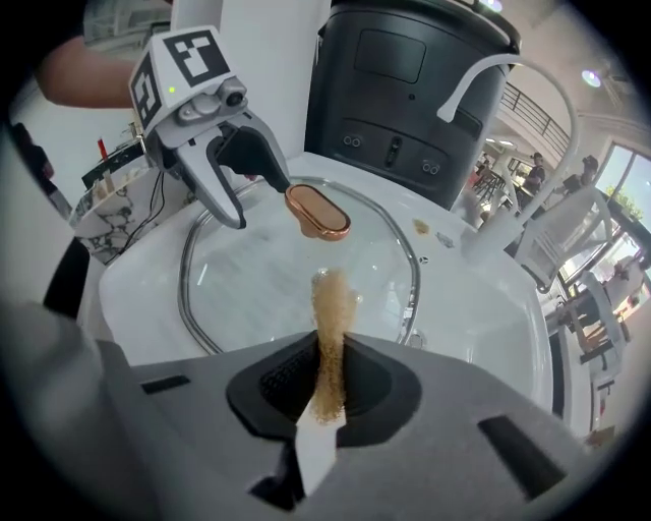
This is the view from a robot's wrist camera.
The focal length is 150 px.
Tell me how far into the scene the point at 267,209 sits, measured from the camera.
24.4 cm.

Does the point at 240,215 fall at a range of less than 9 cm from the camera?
No.

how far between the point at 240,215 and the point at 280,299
10.6 cm.

